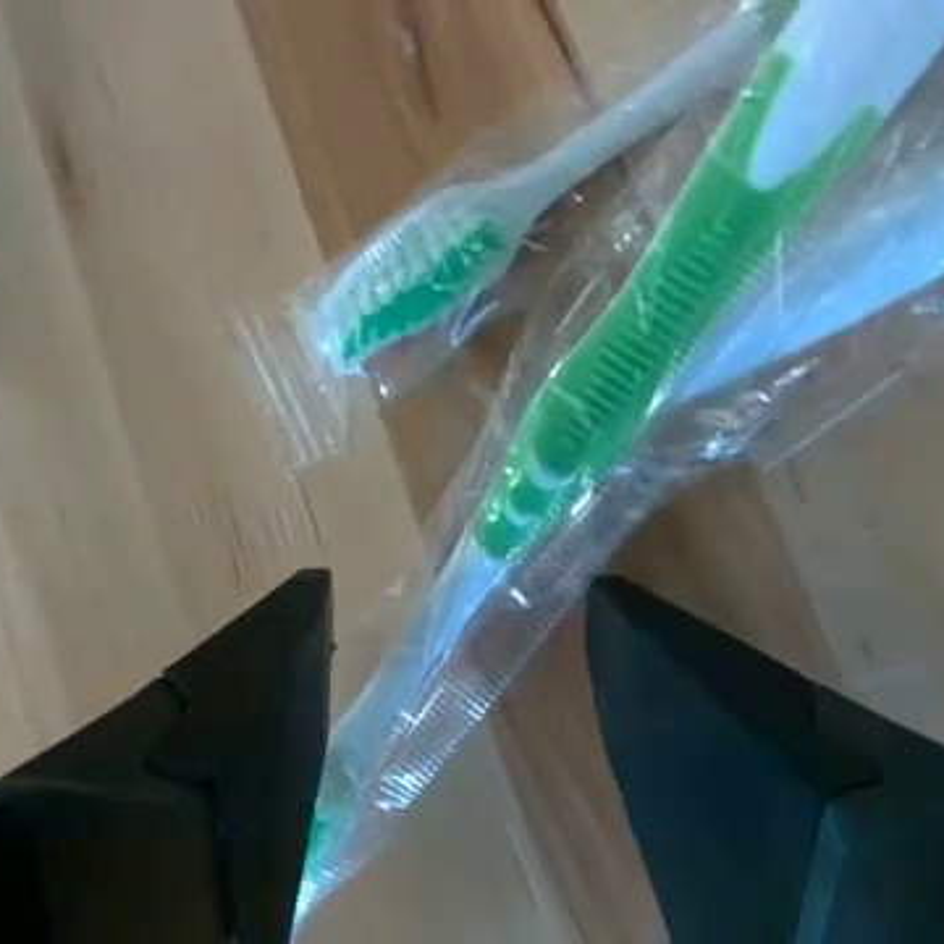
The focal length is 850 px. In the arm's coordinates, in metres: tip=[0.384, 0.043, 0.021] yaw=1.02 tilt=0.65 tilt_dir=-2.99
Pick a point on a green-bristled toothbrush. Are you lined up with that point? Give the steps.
Green-bristled toothbrush: pixel (856, 48)
Spot straight below the gripper: (479, 625)
Offset right in the picture ~ 0.048 m
Offset up in the picture ~ 0.060 m
Picture right, in the arm's axes = (cos(yaw), sin(yaw)) = (cos(1.02), sin(1.02)) = (0.523, 0.852)
Picture up, in the arm's axes = (-sin(yaw), cos(yaw)) = (-0.852, 0.523)
Move = offset right * picture right + offset up * picture up = 0.048 * (0.523, 0.852) + 0.060 * (-0.852, 0.523) = (-0.026, 0.072) m
New position = tip + move = (0.384, 0.043) + (-0.026, 0.072) = (0.358, 0.115) m
Distance to move = sqrt((-0.026)**2 + 0.072**2) = 0.077 m
Lined up (within 0.02 m)? 0.077 >= 0.02, so no
